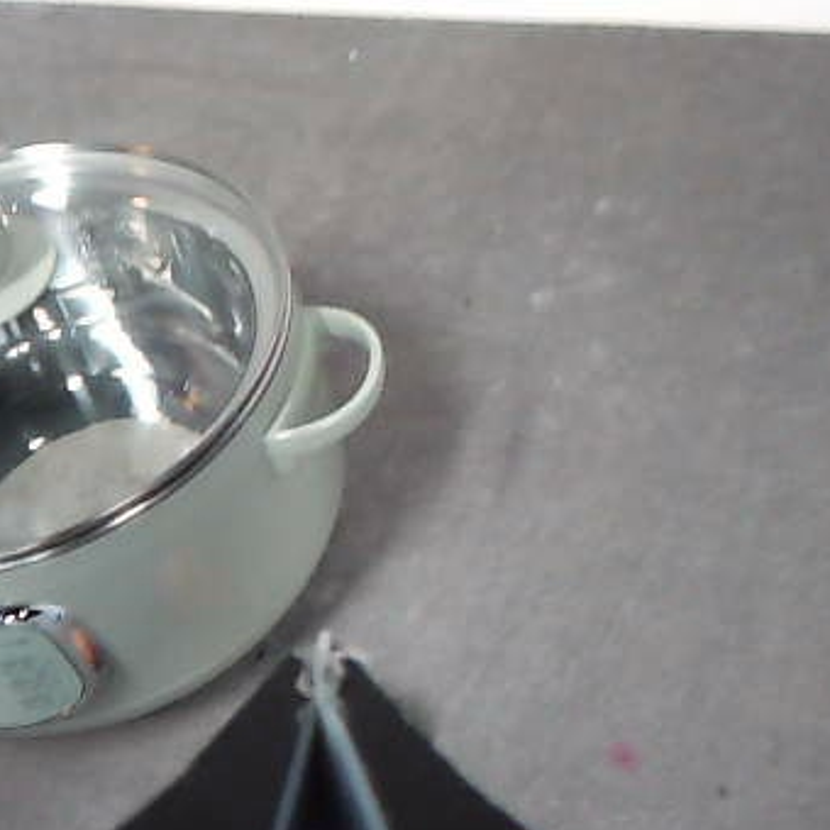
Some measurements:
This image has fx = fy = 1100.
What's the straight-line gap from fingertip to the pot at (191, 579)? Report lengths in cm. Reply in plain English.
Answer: The distance separating the pot at (191, 579) from the fingertips is 27.8 cm.
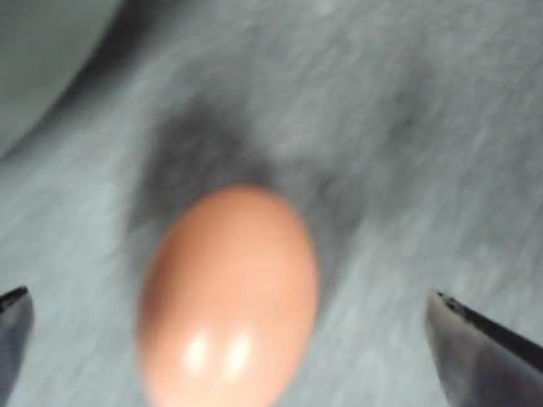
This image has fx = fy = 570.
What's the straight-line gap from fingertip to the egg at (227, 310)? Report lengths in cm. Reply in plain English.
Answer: The distance separating the egg at (227, 310) from the fingertips is 0.8 cm.
